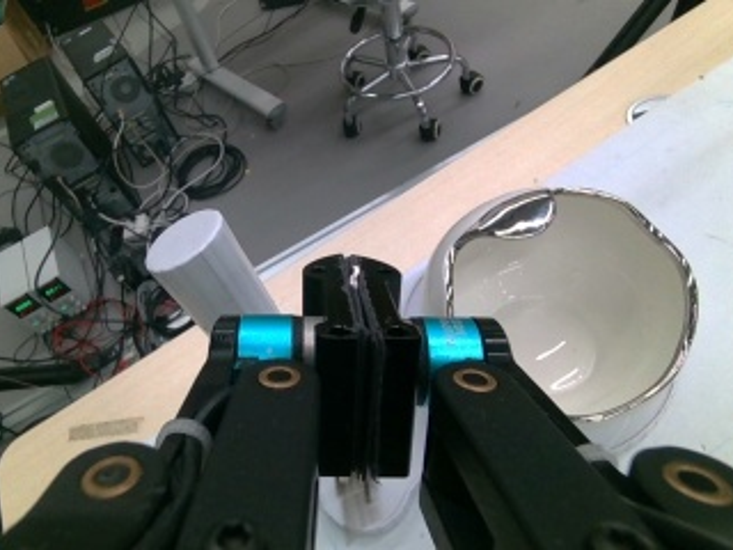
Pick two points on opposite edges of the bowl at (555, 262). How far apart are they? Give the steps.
Real size: about 12.4 cm
Opposite edges: (471, 216), (677, 372)
Apparent size = sqrt((677 - 471)^2 + (372 - 216)^2) = 258 px
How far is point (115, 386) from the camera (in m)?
0.432
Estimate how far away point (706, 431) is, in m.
0.284
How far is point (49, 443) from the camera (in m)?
0.417
